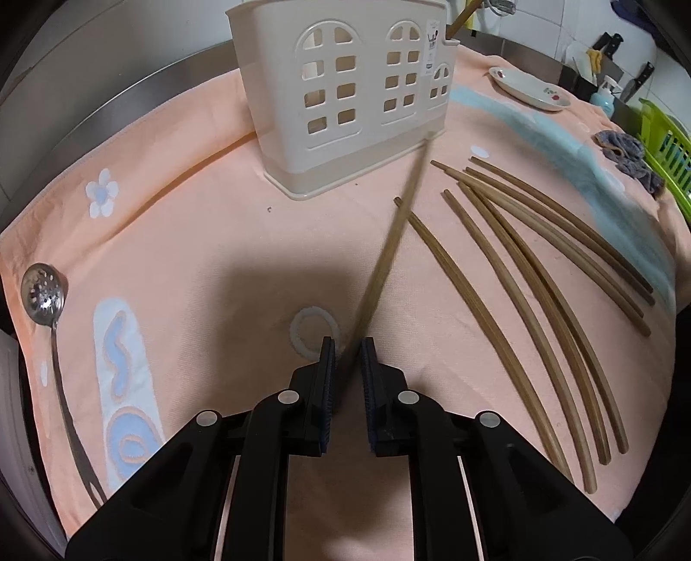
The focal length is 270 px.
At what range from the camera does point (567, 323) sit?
0.127 metres

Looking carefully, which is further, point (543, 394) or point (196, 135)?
point (196, 135)

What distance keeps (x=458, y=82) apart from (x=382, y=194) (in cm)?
38.5

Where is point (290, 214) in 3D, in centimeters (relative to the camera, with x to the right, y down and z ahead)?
(-4.0, -4.5, 17.7)

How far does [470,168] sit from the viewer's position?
0.199m

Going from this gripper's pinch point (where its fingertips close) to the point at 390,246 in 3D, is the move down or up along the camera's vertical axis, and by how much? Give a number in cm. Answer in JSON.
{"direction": "up", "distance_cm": 5.5}

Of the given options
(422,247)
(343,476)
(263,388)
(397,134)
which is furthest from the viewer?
(397,134)

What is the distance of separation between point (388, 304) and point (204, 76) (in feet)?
0.873

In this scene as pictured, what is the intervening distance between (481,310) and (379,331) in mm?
59

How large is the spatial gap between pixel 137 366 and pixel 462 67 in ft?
2.072

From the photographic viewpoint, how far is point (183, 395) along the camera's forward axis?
114 mm

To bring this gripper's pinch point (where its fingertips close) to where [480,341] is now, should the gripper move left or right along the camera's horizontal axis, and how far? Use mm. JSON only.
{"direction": "right", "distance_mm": 70}

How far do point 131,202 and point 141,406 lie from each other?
0.186 meters

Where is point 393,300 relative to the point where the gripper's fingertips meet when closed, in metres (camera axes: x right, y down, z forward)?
(0.024, -0.024, 0.010)

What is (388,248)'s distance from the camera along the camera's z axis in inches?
6.25

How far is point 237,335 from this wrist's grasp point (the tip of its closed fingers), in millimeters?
60

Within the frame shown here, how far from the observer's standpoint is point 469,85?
1.155 ft

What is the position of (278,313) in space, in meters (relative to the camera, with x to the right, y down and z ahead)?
(-0.038, 0.018, 0.139)

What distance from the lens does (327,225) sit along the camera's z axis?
0.170 meters

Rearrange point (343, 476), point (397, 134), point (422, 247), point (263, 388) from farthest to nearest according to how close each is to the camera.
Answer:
point (397, 134)
point (422, 247)
point (263, 388)
point (343, 476)

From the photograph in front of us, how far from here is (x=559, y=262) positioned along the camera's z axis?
0.151 m

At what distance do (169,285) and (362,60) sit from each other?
19.1 cm

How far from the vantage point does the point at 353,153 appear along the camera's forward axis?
0.180 m

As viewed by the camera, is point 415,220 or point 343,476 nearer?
point 343,476

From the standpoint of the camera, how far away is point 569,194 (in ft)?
0.635

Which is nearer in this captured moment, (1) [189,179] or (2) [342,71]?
(2) [342,71]

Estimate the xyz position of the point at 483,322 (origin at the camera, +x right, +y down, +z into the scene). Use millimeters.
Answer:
(74, 23, 131)
